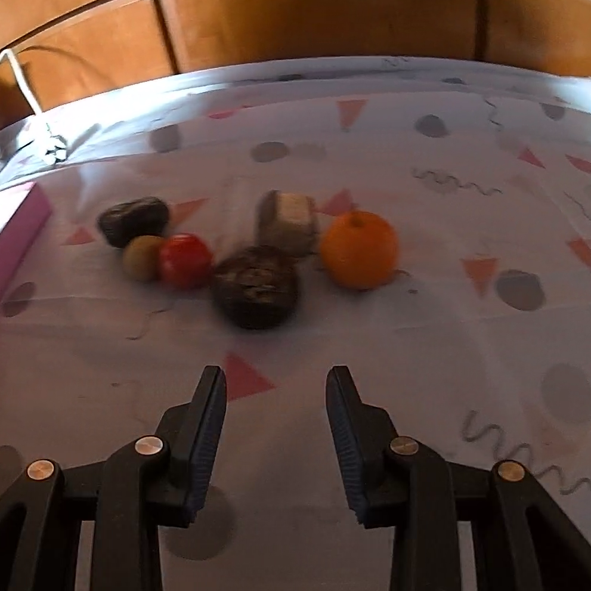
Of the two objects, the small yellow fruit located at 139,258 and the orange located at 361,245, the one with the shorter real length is the small yellow fruit.
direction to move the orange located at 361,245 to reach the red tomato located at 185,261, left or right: left
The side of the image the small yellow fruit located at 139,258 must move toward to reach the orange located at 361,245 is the right.
